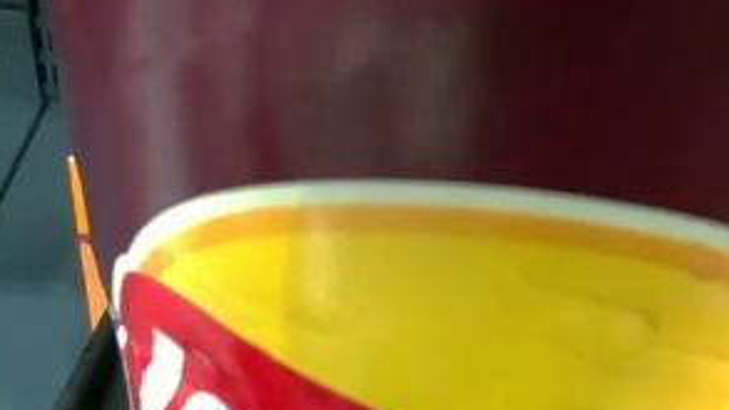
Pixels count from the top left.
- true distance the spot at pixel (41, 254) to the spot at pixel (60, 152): 3 inches
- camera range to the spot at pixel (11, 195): 16 inches
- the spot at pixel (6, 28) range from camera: 18 inches
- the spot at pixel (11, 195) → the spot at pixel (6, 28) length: 4 inches
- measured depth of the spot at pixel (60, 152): 17 inches
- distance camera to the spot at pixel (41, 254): 15 inches
